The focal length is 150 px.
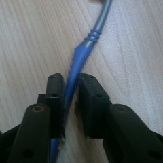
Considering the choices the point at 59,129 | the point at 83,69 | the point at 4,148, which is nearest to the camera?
the point at 4,148

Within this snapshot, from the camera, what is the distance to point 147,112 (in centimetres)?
11.3

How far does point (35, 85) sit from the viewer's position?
0.369ft

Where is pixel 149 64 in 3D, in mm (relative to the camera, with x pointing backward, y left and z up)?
(-114, -47, 12)

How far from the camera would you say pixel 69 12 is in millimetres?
114

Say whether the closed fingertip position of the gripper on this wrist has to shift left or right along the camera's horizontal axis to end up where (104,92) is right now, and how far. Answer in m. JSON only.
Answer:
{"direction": "right", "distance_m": 0.021}

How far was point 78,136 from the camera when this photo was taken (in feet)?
0.366

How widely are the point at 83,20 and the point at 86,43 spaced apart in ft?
0.062

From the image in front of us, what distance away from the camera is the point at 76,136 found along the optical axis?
0.112 m

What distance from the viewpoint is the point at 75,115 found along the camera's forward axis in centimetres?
11.0

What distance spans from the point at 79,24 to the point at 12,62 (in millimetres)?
61

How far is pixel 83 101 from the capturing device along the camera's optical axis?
0.283 feet

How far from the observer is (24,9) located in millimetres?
114

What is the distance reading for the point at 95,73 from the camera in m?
0.113

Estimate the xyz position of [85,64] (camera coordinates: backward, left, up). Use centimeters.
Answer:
(-11.0, -0.3, 1.3)

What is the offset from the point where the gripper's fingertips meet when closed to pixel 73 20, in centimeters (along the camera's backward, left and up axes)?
(-0.1, -0.3, 5.5)

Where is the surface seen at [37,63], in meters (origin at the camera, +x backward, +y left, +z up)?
(-0.113, 0.035, 0.014)

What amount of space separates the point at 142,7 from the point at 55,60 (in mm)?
74

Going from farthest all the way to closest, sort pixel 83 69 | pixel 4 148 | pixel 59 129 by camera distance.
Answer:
pixel 83 69 > pixel 59 129 > pixel 4 148

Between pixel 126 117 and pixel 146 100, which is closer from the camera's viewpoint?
pixel 126 117

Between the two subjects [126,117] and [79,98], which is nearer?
[126,117]

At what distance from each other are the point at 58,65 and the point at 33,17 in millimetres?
44

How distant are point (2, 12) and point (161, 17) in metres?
0.122

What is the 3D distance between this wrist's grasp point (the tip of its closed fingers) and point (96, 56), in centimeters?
3.3

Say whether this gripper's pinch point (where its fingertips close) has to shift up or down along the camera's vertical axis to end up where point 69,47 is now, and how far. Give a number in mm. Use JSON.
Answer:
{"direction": "up", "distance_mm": 33}

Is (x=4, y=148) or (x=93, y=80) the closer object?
(x=4, y=148)

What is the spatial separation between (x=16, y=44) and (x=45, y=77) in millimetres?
37
